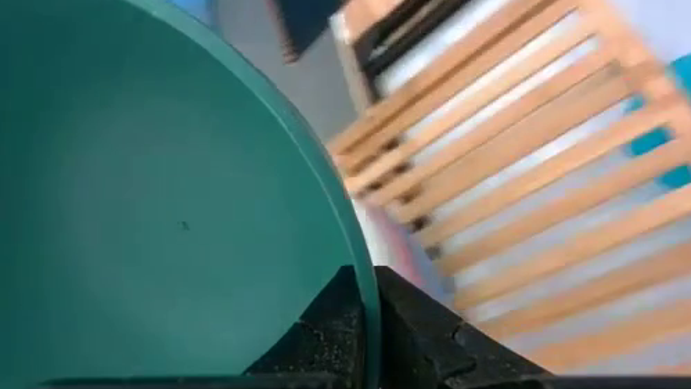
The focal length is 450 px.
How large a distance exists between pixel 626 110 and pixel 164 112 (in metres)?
0.279

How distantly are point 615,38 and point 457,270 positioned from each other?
0.599 feet

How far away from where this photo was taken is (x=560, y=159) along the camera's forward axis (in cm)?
29.8

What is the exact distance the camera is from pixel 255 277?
5.01 inches

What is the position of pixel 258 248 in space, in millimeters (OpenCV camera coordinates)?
(-25, 15, 124)

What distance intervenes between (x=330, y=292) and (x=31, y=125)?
9.9 cm

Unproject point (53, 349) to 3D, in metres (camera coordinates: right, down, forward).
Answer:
(-0.094, 0.050, 0.137)

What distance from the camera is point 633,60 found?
0.287 m

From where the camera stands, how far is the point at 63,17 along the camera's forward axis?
0.098 meters

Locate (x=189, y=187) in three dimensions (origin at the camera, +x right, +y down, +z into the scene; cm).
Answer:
(-4.5, -0.2, 12.6)

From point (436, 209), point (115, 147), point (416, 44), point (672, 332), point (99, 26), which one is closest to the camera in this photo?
point (99, 26)

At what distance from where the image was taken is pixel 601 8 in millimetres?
311

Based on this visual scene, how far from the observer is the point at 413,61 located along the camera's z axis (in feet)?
2.151

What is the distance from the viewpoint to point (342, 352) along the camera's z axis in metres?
0.064

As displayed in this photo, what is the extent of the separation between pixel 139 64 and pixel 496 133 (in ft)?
0.907

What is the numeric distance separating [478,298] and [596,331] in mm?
71

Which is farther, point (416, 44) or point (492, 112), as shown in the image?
point (416, 44)

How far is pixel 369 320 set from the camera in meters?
0.085

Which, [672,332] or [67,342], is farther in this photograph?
[672,332]

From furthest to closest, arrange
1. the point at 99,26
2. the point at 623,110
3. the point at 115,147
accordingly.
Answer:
the point at 623,110 > the point at 115,147 > the point at 99,26

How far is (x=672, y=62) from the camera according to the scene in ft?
1.395

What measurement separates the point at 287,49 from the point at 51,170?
2.512m

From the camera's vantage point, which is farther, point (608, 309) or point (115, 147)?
point (608, 309)
